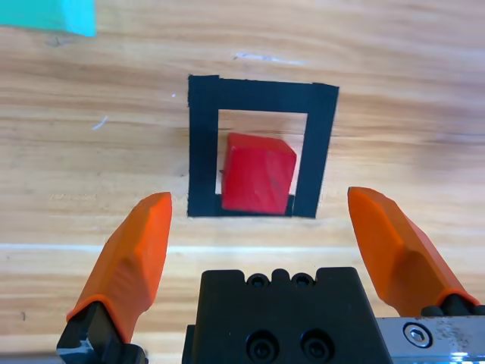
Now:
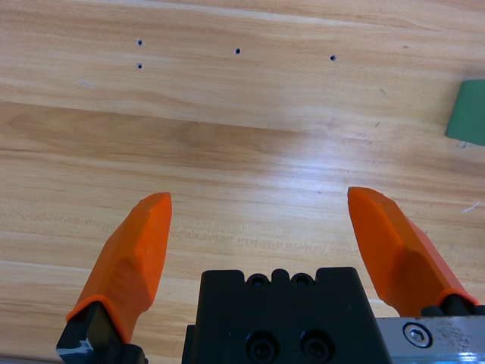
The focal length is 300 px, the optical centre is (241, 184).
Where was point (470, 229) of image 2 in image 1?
[111, 151]
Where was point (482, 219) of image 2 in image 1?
[120, 137]
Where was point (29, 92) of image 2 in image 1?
out of view
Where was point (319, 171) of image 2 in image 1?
out of view
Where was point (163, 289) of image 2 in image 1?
out of view
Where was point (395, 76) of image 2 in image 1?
out of view
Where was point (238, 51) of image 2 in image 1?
out of view
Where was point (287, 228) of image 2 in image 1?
out of view
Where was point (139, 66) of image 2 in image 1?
out of view
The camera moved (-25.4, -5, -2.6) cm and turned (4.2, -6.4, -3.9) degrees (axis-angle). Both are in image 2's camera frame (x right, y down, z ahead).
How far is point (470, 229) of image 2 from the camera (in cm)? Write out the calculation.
Match in image 1: (111, 151)
Lens distortion: small
Corrected for the turn = (111, 151) rotated by (-4.2, 6.4, 3.9) degrees = (151, 167)
Disparity in x = 151 - 470 = -319 px
Pixels from centre = 151 - 241 = -90 px
Depth = (focal length × move right - pixels from centre × move ahead) / disparity = (300 × (-25.4) - (-90) × (-2.6)) / (-319) = (-7620 - 234) / (-319) = -7854 / (-319) = 24.6 cm
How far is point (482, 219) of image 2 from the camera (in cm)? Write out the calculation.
Match in image 1: (120, 137)
Lens distortion: small
Corrected for the turn = (120, 137) rotated by (-4.2, 6.4, 3.9) degrees = (161, 154)
Disparity in x = 161 - 482 = -321 px
Pixels from centre = 161 - 241 = -80 px
Depth = (focal length × move right - pixels from centre × move ahead) / disparity = (300 × (-25.4) - (-80) × (-2.6)) / (-321) = (-7620 - 208) / (-321) = -7828 / (-321) = 24.4 cm
